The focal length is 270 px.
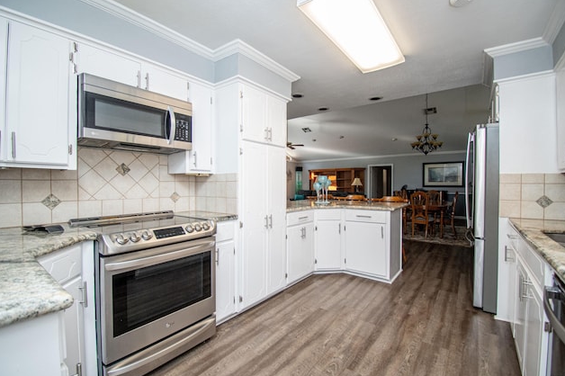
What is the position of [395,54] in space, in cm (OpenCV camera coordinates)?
(98, -116, 231)

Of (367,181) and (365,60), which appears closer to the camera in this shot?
(365,60)

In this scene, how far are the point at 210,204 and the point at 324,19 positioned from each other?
1830 mm

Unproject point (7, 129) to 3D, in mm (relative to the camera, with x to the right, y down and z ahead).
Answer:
(-1536, -324, 1492)

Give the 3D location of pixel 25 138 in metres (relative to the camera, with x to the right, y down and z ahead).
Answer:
(-1.49, -0.28, 1.55)

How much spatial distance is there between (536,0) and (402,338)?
100 inches

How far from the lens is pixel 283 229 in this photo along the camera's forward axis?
292cm

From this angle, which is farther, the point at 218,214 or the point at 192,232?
the point at 218,214

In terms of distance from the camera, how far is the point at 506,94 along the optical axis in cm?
235

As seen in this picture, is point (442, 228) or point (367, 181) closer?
point (442, 228)

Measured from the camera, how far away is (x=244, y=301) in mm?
2442

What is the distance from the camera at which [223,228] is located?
2.27m

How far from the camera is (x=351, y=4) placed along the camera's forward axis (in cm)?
168

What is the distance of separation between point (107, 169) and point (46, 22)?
100 cm

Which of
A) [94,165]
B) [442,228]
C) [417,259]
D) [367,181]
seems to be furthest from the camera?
[367,181]

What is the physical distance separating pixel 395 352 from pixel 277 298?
1.24 m

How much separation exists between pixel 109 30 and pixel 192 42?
652mm

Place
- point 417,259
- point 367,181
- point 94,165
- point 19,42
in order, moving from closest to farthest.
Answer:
point 19,42 < point 94,165 < point 417,259 < point 367,181

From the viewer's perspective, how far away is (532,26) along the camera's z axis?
6.74 ft

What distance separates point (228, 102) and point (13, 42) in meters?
1.41

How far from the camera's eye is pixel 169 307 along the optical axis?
179cm

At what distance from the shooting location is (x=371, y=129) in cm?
717

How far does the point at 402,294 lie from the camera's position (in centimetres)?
286
